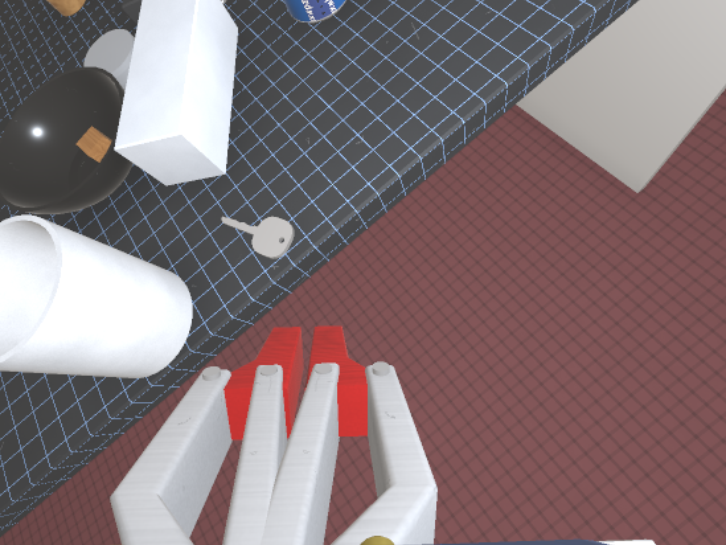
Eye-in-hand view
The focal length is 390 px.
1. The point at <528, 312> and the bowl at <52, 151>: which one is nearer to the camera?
The bowl at <52, 151>.
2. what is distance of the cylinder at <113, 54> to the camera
Approx. 32.4 centimeters.
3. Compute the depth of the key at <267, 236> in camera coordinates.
Approx. 25.9 centimeters.
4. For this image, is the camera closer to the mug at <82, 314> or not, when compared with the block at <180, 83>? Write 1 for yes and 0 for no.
1
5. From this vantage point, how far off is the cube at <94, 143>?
Approx. 30.2 centimeters.
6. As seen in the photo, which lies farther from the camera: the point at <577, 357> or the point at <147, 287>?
The point at <577, 357>.
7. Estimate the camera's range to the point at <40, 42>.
Approx. 40.8 centimeters.
